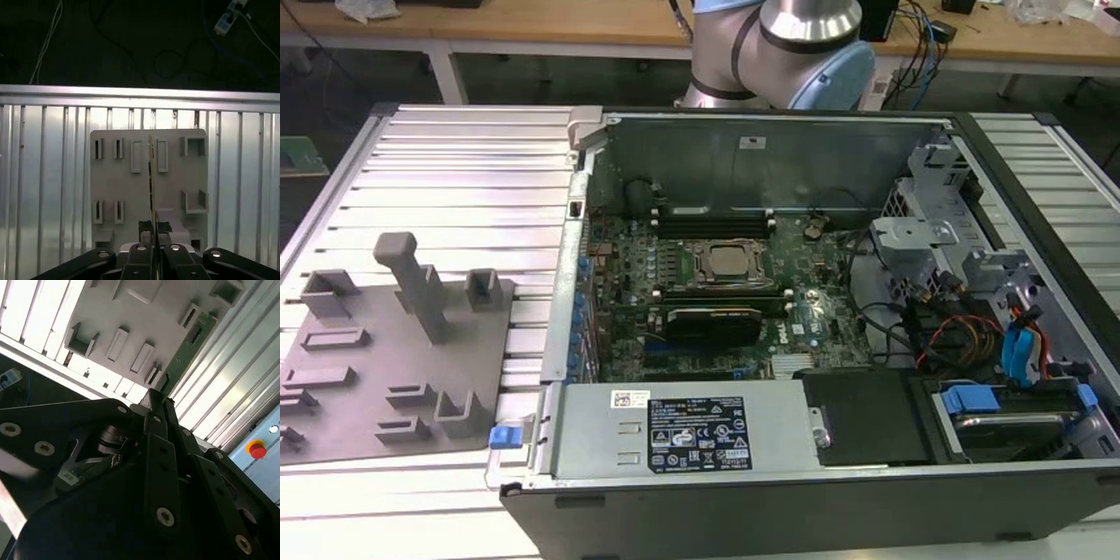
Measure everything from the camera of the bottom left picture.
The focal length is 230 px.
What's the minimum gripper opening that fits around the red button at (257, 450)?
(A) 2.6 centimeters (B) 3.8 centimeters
A
